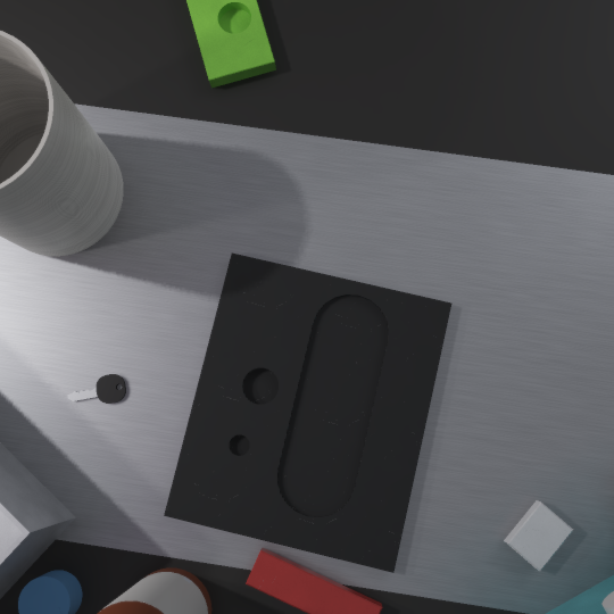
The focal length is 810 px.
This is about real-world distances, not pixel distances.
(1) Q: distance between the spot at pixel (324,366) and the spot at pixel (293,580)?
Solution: About 132mm.
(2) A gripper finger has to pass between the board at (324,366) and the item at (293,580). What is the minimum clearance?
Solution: About 5mm.
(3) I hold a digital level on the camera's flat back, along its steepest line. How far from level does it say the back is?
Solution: About 9°.
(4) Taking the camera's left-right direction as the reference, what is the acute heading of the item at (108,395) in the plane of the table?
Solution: About 10°.
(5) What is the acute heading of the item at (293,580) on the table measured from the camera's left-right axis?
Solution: About 24°.
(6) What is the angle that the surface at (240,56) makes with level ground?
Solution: About 0°.
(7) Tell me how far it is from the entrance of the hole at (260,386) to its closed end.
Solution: About 7mm.
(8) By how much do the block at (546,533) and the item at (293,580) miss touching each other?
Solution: About 85mm.
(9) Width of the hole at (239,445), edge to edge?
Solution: About 13mm.
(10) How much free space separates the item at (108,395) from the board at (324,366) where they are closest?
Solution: About 45mm.
